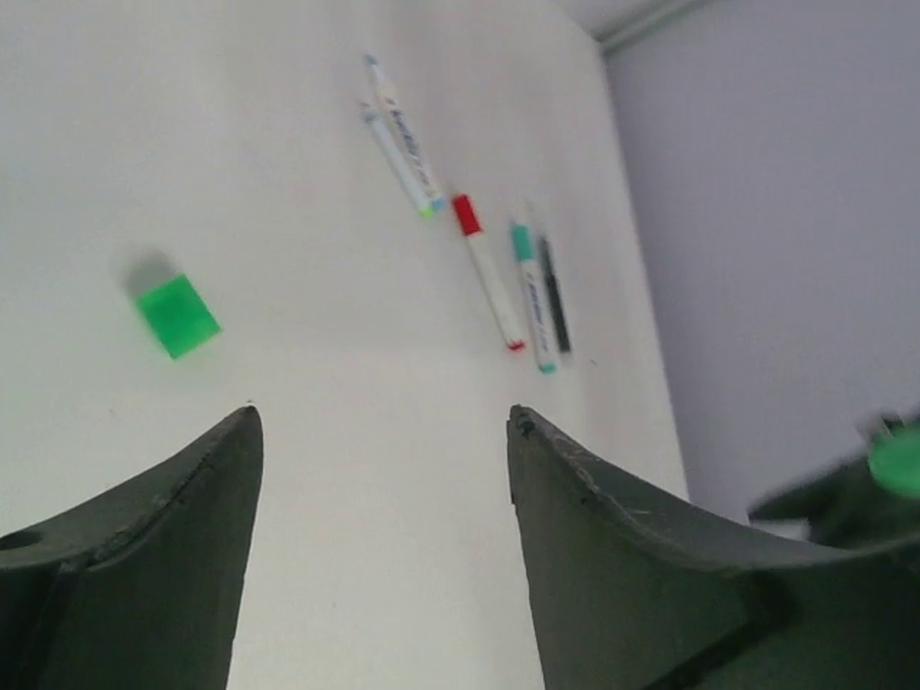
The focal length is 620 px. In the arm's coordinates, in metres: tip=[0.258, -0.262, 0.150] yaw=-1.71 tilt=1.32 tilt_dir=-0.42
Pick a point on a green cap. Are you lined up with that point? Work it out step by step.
Green cap: pixel (174, 309)
Where the gripper would land if lowered straight down: (125, 472)
Offset right in the picture ~ 0.009 m
Offset up in the picture ~ 0.069 m
Picture right, in the arm's axes = (cos(yaw), sin(yaw)) = (cos(-1.71), sin(-1.71)) = (-0.139, -0.990)
Picture up, in the arm's axes = (-sin(yaw), cos(yaw)) = (0.990, -0.139)
Move = offset right * picture right + offset up * picture up = 0.009 * (-0.139, -0.990) + 0.069 * (0.990, -0.139) = (0.067, -0.019) m
Target = tip + move = (0.258, -0.262) + (0.067, -0.019) = (0.325, -0.281) m
Length of the move = sqrt(0.067**2 + (-0.019)**2) = 0.070 m
Lined up (within 0.02 m)? 0.070 >= 0.02, so no
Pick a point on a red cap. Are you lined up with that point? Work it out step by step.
Red cap: pixel (462, 204)
Where the gripper would land if lowered straight down: (125, 472)
Offset right in the picture ~ 0.217 m
Offset up in the picture ~ 0.209 m
Picture right, in the arm's axes = (cos(yaw), sin(yaw)) = (cos(-1.71), sin(-1.71)) = (-0.139, -0.990)
Picture up, in the arm's axes = (-sin(yaw), cos(yaw)) = (0.990, -0.139)
Move = offset right * picture right + offset up * picture up = 0.217 * (-0.139, -0.990) + 0.209 * (0.990, -0.139) = (0.177, -0.244) m
Target = tip + move = (0.258, -0.262) + (0.177, -0.244) = (0.435, -0.506) m
Length of the move = sqrt(0.177**2 + (-0.244)**2) = 0.301 m
Lined up (within 0.02 m)? 0.301 >= 0.02, so no
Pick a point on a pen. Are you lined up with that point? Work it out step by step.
Pen: pixel (492, 281)
Where the gripper would land if lowered straight down: (125, 472)
Offset right in the picture ~ 0.250 m
Offset up in the picture ~ 0.159 m
Picture right, in the arm's axes = (cos(yaw), sin(yaw)) = (cos(-1.71), sin(-1.71)) = (-0.139, -0.990)
Picture up, in the arm's axes = (-sin(yaw), cos(yaw)) = (0.990, -0.139)
Move = offset right * picture right + offset up * picture up = 0.250 * (-0.139, -0.990) + 0.159 * (0.990, -0.139) = (0.123, -0.270) m
Target = tip + move = (0.258, -0.262) + (0.123, -0.270) = (0.381, -0.532) m
Length of the move = sqrt(0.123**2 + (-0.270)**2) = 0.297 m
Lined up (within 0.02 m)? 0.297 >= 0.02, so no
